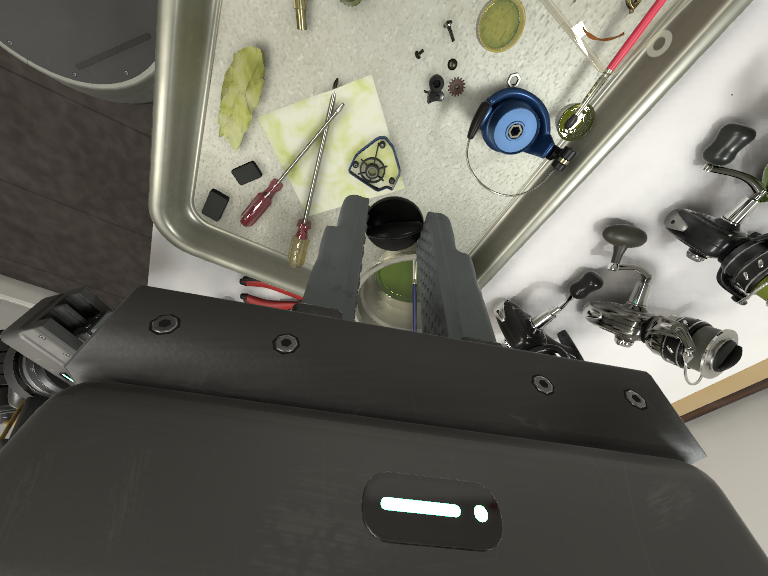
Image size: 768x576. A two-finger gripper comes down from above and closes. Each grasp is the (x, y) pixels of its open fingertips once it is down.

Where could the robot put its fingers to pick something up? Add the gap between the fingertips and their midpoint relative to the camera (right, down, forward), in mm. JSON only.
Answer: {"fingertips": [[453, 106], [487, 127]], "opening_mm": 32, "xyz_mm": [68, -134, 259]}

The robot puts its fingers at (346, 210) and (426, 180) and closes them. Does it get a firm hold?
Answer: No

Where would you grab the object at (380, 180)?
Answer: [[361, 117], [392, 204]]

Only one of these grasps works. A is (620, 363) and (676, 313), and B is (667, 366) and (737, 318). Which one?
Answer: B

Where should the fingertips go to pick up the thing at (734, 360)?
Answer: [[669, 368], [687, 313]]

